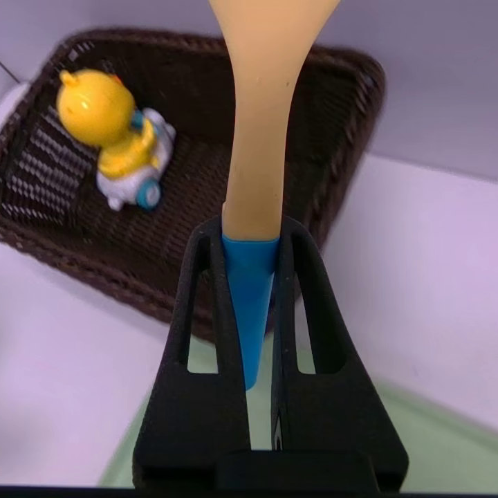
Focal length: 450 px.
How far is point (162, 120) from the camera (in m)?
0.39
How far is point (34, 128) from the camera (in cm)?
39.9
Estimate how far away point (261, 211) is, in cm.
10.3
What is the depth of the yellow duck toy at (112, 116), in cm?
36.9
